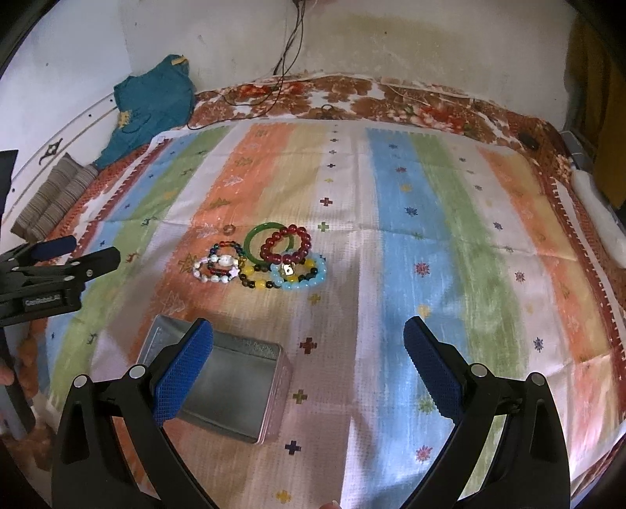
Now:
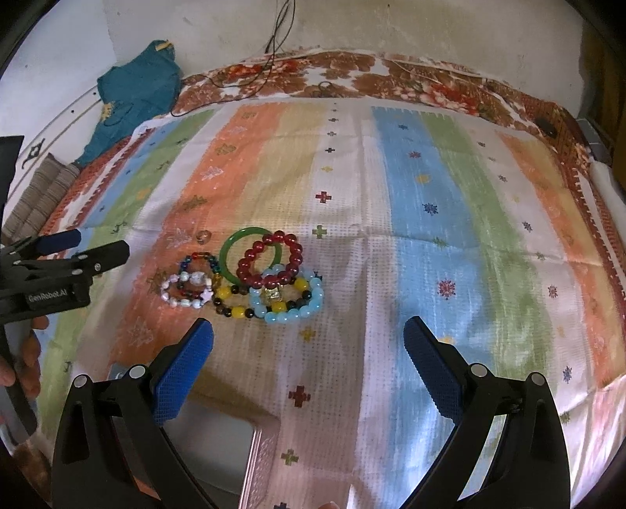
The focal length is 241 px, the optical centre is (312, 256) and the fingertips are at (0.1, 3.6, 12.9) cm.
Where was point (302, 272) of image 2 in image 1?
[310, 254]
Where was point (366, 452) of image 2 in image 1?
[361, 387]
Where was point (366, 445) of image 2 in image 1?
[361, 381]
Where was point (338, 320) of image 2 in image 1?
[338, 288]
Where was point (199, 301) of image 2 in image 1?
[227, 277]
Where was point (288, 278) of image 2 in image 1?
[300, 257]
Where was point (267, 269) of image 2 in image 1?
[284, 251]
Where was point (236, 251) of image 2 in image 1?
[258, 240]
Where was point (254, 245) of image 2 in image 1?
[273, 235]
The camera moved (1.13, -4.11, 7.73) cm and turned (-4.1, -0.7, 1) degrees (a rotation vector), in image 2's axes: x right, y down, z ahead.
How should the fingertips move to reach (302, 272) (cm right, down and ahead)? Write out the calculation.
In image 1: (310, 254)
Lens distortion: small
With the camera's turn undone = (310, 254) rotated by (4.1, 0.7, -1) degrees = (313, 237)
Disparity in y = 237 − 272 = -35 px
Pixels from centre = 237 − 256 = -19 px
Depth = (focal length × move down − pixels from centre × move ahead) / disparity = (241 × (-4.11) − (-19) × 7.73) / (-35) = (-990.51 − (-146.87)) / (-35) = -843.64 / (-35) = 24.1 cm
Right of the camera = (x − centre x) × depth / focal length = (302 − 312) × 24.1 / 241 = -1.0 cm
Down from the camera = (y − centre y) × depth / focal length = (272 − 256) × 24.1 / 241 = 1.6 cm
From the fingertips = (right, down, depth) − fingertips = (-1.0, 1.6, 24.1) − (0.1, 3.6, 12.9) = (-1.1, -2.0, 11.2) cm
Between the fingers? no
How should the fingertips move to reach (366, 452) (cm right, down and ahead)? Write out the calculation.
In image 1: (361, 387)
Lens distortion: too large to triangulate
Estimated depth ≈ 14.0 cm
Right of the camera ≈ 4.2 cm
Down from the camera ≈ 15.5 cm
From the fingertips = (right, down, depth) − fingertips = (4.2, 15.5, 14.0) − (0.1, 3.6, 12.9) = (4.1, 11.9, 1.1) cm
Between the fingers? no
